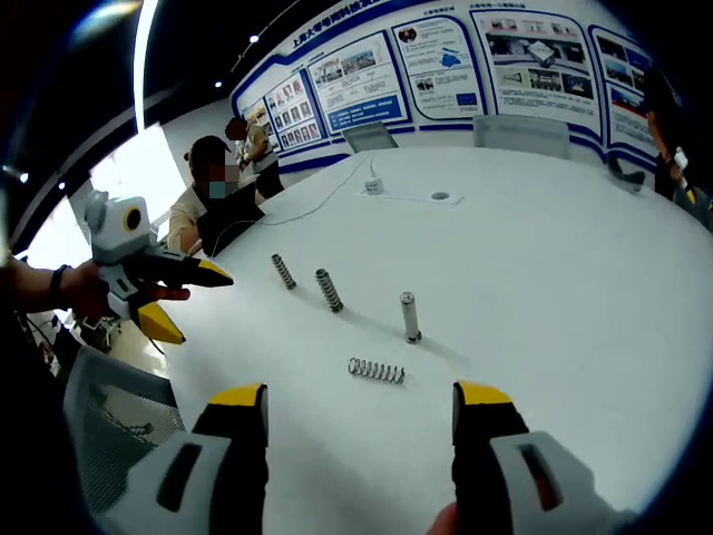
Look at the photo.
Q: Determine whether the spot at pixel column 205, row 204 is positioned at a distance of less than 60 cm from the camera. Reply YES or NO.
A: NO
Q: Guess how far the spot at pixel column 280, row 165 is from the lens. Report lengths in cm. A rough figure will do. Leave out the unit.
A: 364
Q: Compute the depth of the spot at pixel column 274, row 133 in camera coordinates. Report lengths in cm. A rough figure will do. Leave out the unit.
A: 316
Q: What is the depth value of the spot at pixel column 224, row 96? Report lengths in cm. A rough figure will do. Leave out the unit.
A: 313
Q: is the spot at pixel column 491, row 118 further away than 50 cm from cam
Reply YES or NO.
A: YES
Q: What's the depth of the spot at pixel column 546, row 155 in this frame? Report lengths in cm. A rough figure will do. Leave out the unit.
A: 61
